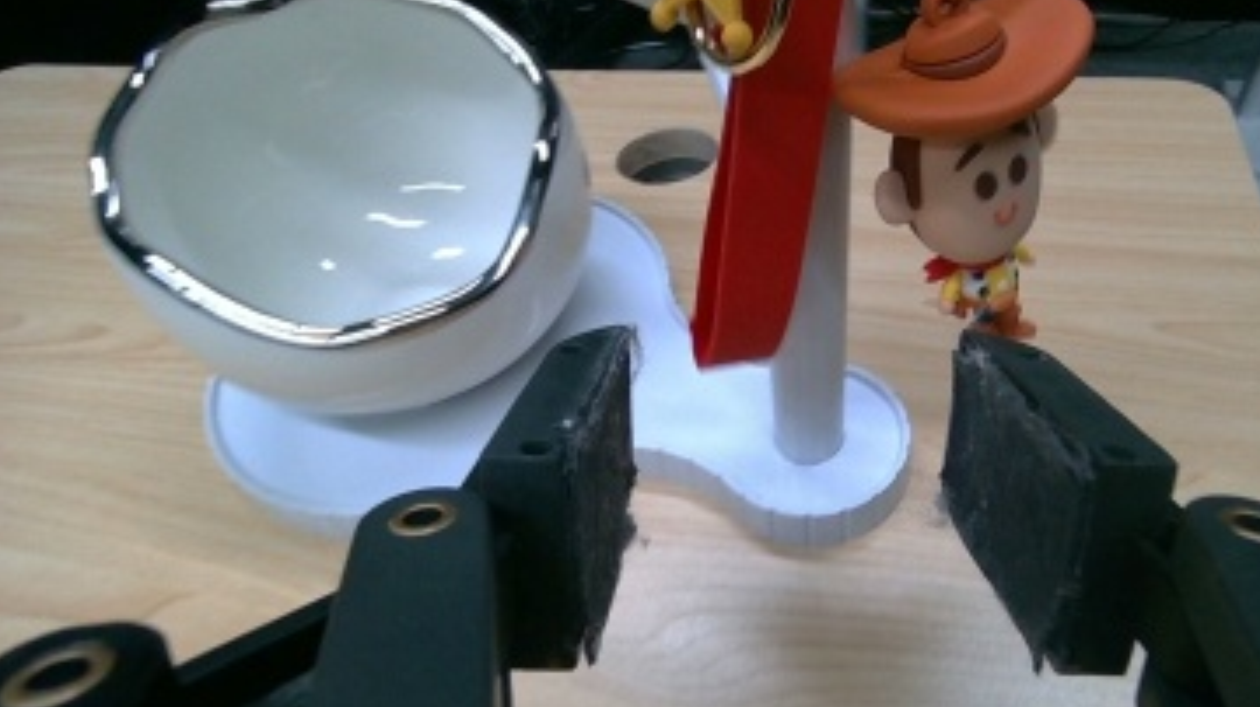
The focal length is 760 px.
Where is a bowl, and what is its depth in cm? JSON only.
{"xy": [341, 197], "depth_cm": 26.7}
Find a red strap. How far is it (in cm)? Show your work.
Position in the image: (778, 92)
Edges: (723, 146), (816, 162)
Size in pixels = sqrt((816 - 723)^2 + (162 - 146)^2) = 94 px
Physical size: about 1.8 cm
Distance from the camera = focal length * physical size / size in pixels = 760 * 1.8 / 94 = 14.6 cm
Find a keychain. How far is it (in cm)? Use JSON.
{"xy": [957, 89], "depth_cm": 13.8}
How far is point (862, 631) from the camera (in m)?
0.195
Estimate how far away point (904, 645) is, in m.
0.192
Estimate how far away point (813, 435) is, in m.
0.209
